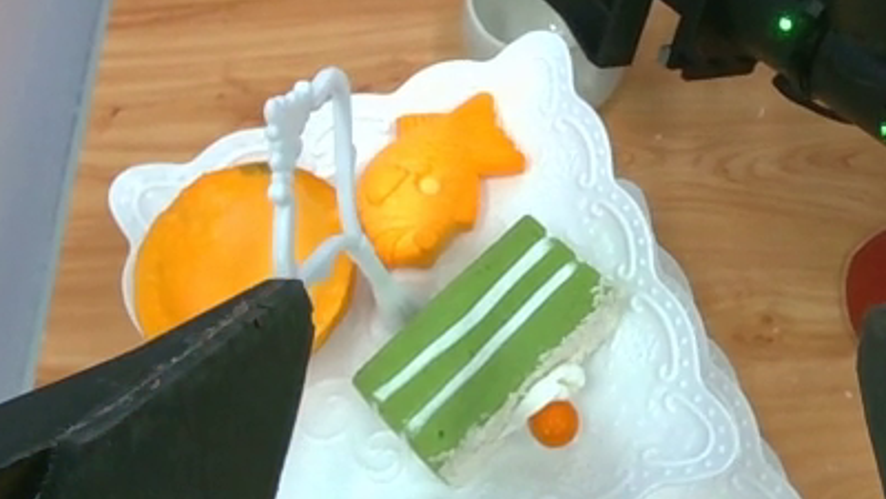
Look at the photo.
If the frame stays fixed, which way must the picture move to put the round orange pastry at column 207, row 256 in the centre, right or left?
right

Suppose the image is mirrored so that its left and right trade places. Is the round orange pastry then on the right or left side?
right

